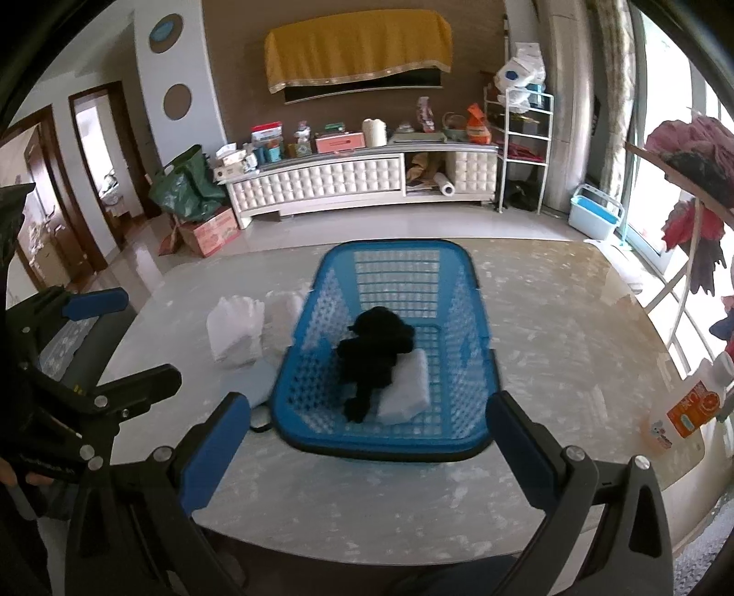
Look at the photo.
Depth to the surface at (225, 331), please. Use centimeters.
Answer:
approximately 38.8 cm
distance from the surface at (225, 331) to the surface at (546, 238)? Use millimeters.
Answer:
approximately 1570 mm
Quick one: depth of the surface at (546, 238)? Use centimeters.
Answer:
approximately 130.1 cm
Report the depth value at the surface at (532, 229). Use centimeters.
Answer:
approximately 136.6 cm
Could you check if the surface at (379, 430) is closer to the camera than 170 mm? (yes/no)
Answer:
no
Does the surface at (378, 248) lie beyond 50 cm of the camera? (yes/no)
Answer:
no
